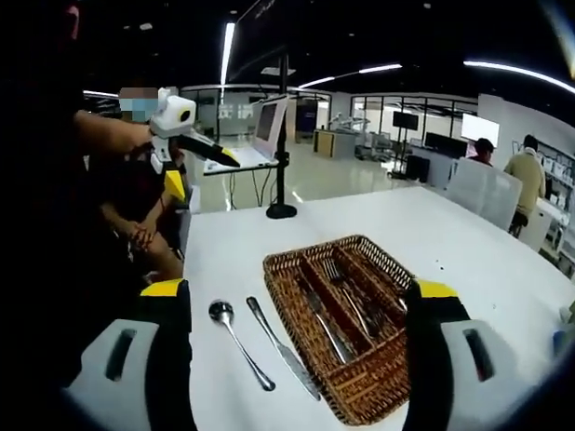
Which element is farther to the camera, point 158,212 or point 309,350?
point 158,212

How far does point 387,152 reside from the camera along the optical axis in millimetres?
4778

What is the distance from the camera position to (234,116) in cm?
529.5

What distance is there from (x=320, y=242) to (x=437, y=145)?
466.0 cm

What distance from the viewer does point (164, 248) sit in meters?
0.611

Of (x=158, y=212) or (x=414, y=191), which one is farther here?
(x=414, y=191)

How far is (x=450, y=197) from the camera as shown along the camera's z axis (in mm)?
810

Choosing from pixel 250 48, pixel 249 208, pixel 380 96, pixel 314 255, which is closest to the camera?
pixel 314 255

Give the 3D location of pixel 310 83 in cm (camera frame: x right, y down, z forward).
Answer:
(68.0, -406.9, 508.7)

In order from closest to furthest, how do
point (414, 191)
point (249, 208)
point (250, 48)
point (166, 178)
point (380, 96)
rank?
point (166, 178), point (249, 208), point (414, 191), point (250, 48), point (380, 96)

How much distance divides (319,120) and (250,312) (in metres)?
6.492

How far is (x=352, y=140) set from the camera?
479.0cm

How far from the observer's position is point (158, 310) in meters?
0.071

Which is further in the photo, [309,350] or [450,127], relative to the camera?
[450,127]

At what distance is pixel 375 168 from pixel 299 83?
3.584 m

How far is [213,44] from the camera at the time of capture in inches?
102.89

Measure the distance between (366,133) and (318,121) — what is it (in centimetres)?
168.6

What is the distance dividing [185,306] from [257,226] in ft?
1.631

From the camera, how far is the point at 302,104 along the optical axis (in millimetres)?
5521

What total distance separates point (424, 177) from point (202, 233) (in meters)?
4.308

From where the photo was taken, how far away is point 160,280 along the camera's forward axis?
2.022 feet

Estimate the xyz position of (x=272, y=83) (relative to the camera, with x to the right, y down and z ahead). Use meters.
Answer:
(-0.523, -4.132, 5.194)

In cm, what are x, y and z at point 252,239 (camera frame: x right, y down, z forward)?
(-9.4, 6.6, 52.6)
